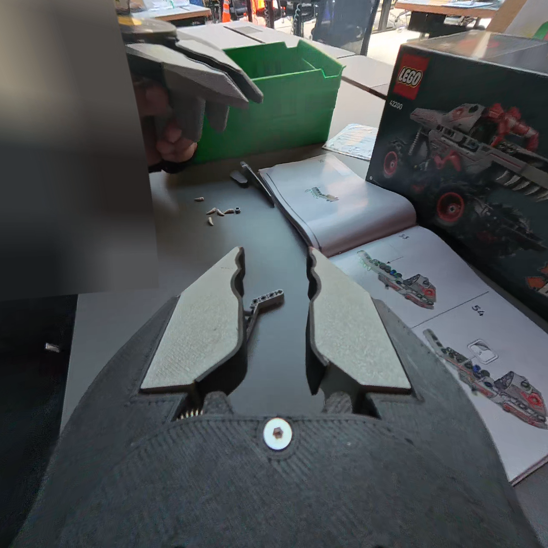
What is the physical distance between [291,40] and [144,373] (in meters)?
1.300

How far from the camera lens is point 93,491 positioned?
4.3cm

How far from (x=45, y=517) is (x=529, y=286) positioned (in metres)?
0.293

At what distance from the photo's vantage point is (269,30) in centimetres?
114.3

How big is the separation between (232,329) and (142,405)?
1.22 inches

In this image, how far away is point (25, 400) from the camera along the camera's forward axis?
231mm

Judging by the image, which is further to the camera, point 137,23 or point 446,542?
point 137,23

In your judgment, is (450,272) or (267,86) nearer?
(450,272)

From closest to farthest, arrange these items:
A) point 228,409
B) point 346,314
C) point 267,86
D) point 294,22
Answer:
point 228,409 → point 346,314 → point 267,86 → point 294,22

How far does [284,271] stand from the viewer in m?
0.241

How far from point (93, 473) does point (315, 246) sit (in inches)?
8.62

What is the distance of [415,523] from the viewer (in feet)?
0.128

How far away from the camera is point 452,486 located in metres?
0.043

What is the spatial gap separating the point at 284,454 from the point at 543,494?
0.195 meters

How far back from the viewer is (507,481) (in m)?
0.046

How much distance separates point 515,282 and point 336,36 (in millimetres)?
1700

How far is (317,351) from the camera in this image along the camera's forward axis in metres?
0.072

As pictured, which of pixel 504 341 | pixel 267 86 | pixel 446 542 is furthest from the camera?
pixel 267 86

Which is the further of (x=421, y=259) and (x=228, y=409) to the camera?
(x=421, y=259)

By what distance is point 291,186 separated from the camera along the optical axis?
0.319 meters

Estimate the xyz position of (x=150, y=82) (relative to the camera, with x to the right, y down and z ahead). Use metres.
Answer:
(-0.103, -0.159, 0.197)

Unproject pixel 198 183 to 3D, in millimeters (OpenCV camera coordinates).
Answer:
(-112, -135, 352)

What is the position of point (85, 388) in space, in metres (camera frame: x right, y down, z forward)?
(-0.147, 0.090, 0.186)
